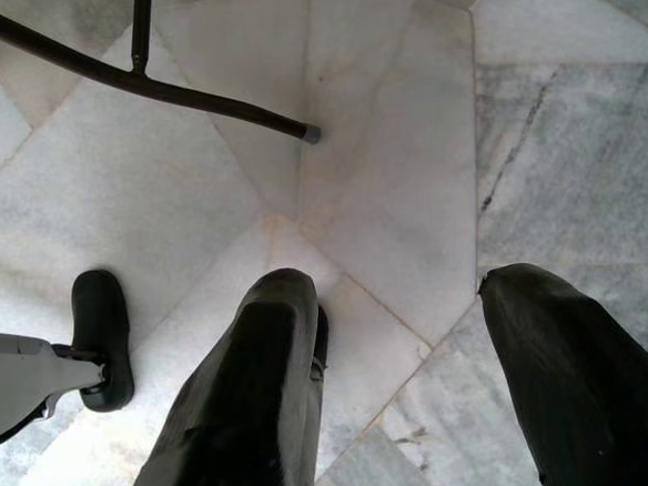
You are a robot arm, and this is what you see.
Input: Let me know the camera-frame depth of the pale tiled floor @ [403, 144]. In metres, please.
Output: 0.631 metres.
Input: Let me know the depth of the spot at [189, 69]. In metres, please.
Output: 0.640 metres.
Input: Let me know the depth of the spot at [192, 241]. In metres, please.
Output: 0.643 metres.
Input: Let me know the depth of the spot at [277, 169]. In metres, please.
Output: 0.637 metres.
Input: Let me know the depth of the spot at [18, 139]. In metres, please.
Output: 0.652 metres.
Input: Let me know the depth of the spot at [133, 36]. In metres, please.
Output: 0.497 metres.
